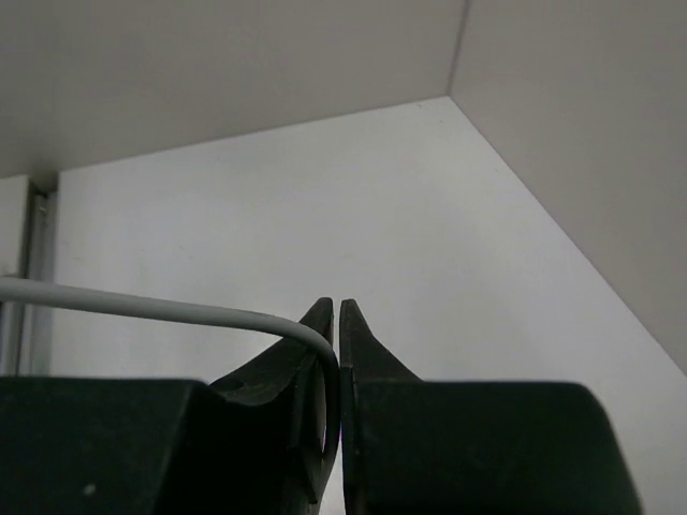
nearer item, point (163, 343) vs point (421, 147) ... point (163, 343)
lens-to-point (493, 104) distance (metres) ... 0.70
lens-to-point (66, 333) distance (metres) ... 0.50
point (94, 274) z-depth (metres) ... 0.55
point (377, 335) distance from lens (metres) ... 0.51
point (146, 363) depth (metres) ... 0.48
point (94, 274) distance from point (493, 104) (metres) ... 0.65
